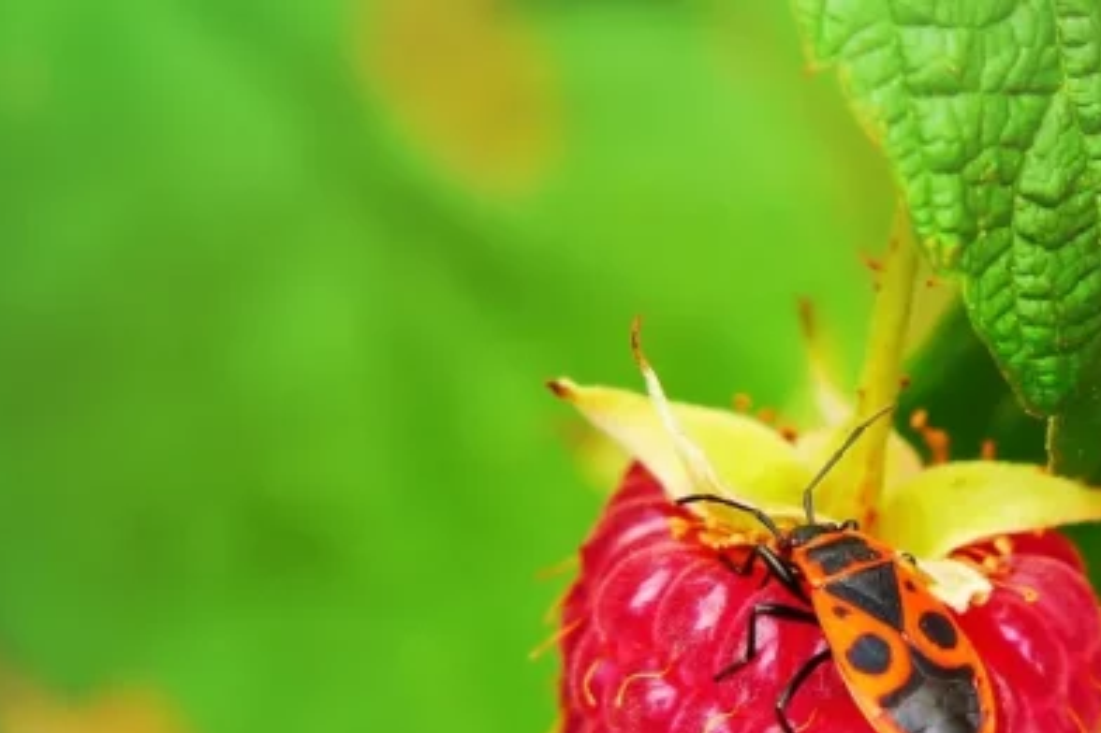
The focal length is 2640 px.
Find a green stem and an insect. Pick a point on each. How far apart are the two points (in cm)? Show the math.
Green stem: pixel (886, 349), depth ≈ 9.2 cm
Insect: pixel (869, 636), depth ≈ 8.8 cm
Difference in the image plane ≈ 1.0 cm
Depth difference = 9.2 − 8.8 = 0.4 cm
Straight-line distance = √(difference in the image plane² + depth difference²) = √(1.0² + 0.4²) = 1.1 cm
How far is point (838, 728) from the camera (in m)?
0.089
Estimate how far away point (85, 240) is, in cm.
10.6
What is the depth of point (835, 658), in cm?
8.8
